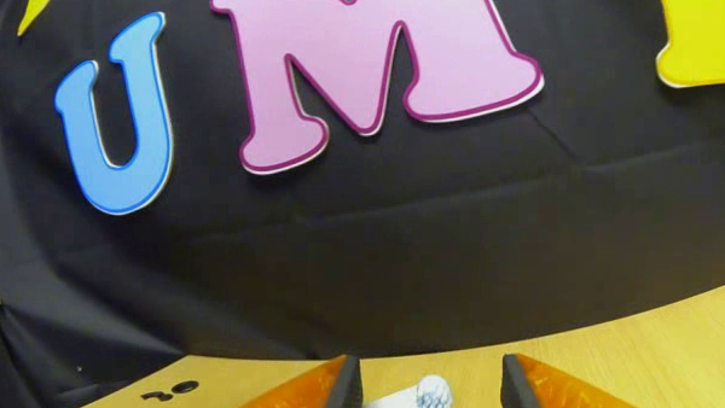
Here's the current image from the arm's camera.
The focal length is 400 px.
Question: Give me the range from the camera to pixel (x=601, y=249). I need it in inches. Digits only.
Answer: 15.9

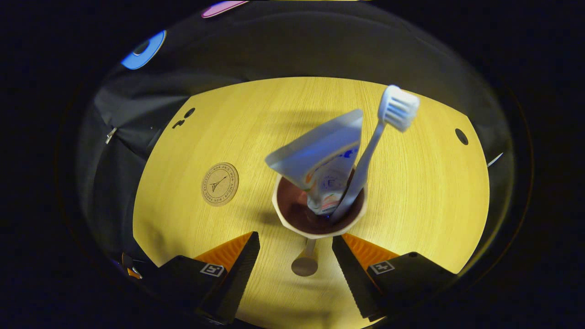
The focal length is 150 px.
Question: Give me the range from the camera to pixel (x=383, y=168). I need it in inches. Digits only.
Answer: 8.5

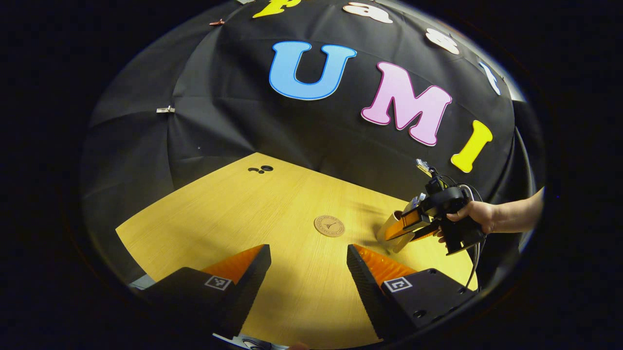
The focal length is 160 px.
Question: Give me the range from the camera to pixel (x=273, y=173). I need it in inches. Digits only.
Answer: 24.1

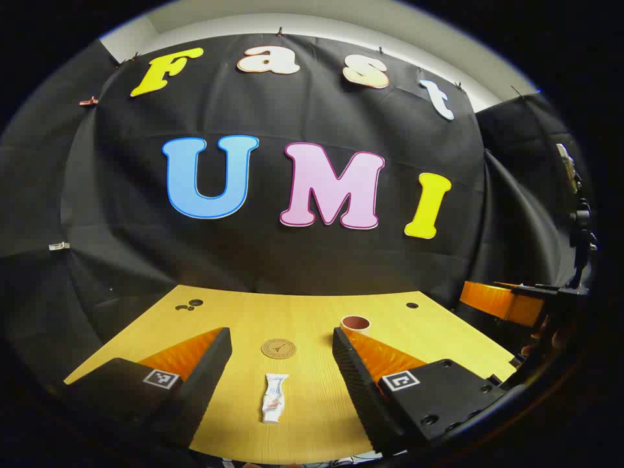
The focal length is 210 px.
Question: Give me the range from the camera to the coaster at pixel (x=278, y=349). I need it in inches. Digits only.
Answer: 17.6

